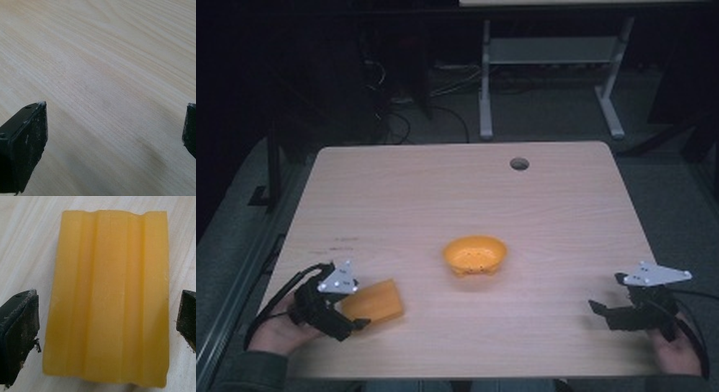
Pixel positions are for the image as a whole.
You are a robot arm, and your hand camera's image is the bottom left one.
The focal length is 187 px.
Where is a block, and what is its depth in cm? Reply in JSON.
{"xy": [109, 298], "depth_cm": 10.9}
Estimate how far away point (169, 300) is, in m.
0.14
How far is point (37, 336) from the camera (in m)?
0.14
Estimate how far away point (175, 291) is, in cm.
13.7
